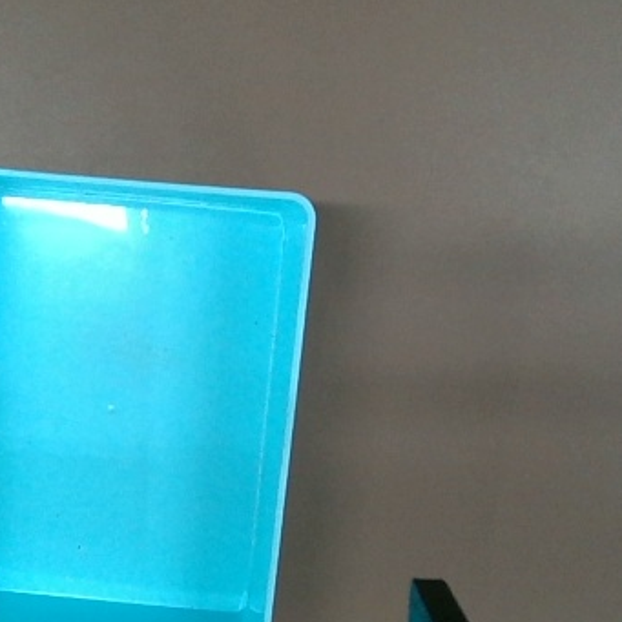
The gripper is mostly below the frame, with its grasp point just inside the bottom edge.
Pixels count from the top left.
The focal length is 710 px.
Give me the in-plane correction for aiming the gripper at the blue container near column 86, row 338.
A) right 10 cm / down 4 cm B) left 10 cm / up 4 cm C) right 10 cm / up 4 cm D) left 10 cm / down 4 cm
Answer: B) left 10 cm / up 4 cm
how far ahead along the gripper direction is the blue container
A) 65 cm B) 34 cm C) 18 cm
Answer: B) 34 cm
